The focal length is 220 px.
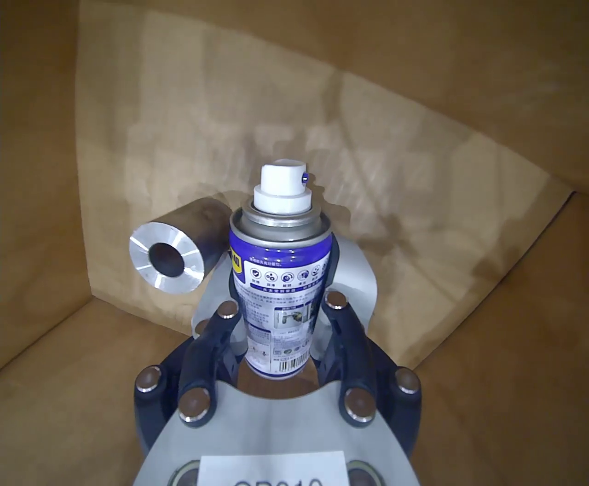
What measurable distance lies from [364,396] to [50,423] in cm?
25.6

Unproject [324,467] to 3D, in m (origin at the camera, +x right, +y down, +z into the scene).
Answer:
(0.009, 0.056, 0.054)

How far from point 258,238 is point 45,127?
0.635ft

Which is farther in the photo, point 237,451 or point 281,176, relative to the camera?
point 281,176

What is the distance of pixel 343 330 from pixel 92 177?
0.768 feet

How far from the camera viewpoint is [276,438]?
0.193 feet

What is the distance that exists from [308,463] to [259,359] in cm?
10.1

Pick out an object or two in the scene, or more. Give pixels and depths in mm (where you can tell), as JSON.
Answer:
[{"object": "spray can", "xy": [276, 239], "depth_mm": 112}, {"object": "metal cylinder", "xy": [171, 258]}]

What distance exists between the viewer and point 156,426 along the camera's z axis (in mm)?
64

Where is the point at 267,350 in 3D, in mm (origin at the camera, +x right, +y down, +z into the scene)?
(-13, 70, 145)

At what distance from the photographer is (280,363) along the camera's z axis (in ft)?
0.493

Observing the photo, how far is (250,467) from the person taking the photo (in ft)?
0.177

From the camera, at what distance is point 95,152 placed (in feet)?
0.582

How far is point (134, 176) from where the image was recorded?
0.596 ft

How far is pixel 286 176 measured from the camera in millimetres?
112

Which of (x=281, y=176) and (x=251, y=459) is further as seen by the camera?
(x=281, y=176)

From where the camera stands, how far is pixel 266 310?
0.426 ft
